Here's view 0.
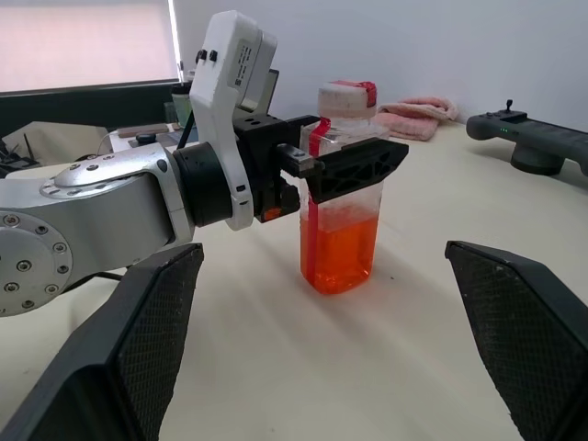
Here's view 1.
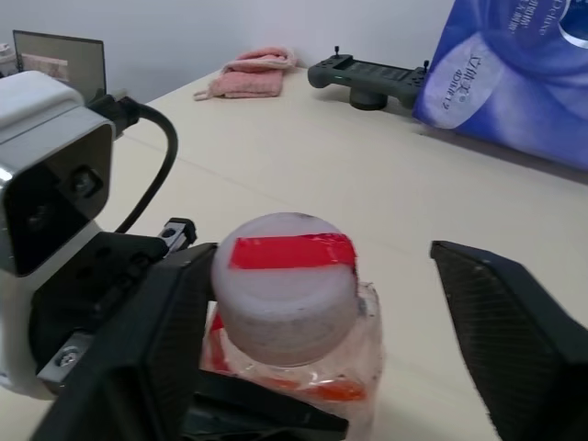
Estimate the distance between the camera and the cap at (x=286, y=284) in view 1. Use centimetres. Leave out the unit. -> 8.6
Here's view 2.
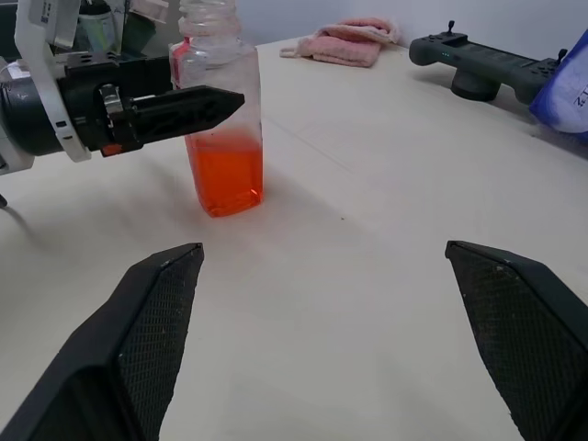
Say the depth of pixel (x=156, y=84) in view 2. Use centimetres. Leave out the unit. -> 26.7
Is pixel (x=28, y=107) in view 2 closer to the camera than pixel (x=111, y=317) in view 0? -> no
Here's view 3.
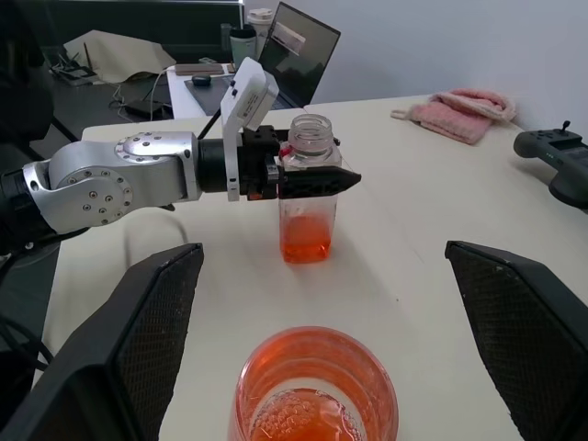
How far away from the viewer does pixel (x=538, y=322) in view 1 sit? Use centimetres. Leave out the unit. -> 6.2
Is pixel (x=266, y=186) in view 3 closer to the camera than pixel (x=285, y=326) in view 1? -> no
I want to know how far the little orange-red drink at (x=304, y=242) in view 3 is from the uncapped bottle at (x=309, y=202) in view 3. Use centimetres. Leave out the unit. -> 5.3
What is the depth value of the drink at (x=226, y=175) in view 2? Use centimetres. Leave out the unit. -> 28.8
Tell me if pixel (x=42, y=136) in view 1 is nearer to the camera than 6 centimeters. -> no
